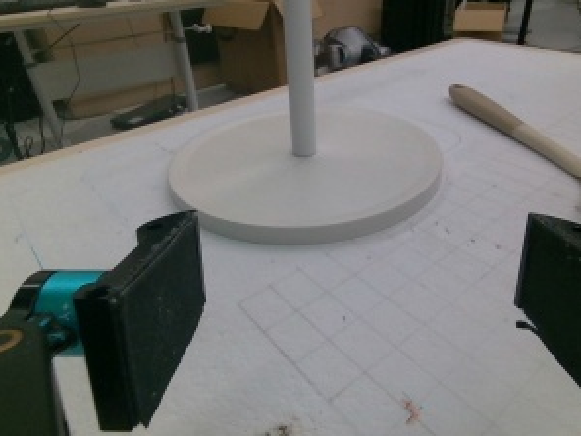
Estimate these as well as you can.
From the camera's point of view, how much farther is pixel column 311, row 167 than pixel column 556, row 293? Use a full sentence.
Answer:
Relative to the camera, pixel column 311, row 167 is deeper than pixel column 556, row 293 by 9.1 inches.
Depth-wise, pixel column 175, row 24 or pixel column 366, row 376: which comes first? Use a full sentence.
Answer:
In the comparison between pixel column 175, row 24 and pixel column 366, row 376, the closer to the camera is pixel column 366, row 376.
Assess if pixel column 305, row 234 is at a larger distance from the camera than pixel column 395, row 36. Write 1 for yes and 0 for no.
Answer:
0
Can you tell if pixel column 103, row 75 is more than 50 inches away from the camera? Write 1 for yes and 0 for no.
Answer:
1
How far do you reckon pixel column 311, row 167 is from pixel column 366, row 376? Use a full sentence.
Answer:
The 3D distance between pixel column 311, row 167 and pixel column 366, row 376 comes to 6.8 inches.
